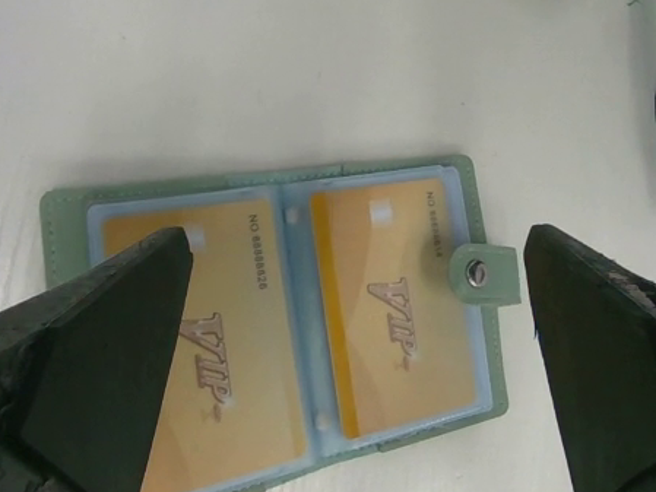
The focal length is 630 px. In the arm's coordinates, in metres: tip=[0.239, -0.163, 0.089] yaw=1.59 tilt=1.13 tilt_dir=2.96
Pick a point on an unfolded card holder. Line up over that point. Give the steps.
Unfolded card holder: at (300, 314)
Going straight down, the gripper lands at: (276, 258)
Gap right in the image ≈ 0.009 m
Gap up in the image ≈ -0.018 m
Image right, in the arm's axes = (cos(yaw), sin(yaw)) = (cos(1.59), sin(1.59)) = (-0.019, 1.000)
Image up, in the arm's axes = (-sin(yaw), cos(yaw)) = (-1.000, -0.019)
Move = gap right · image right + gap up · image up = 0.009 · (-0.019, 1.000) + (-0.018) · (-1.000, -0.019) = (0.018, 0.009) m
Goal = tip + move = (0.239, -0.163) + (0.018, 0.009) = (0.257, -0.154) m
Length of the move = √(0.018² + 0.009²) = 0.02012 m
Lined up to begin with (within 0.02 m)? 0.02012 ≥ 0.02, so no
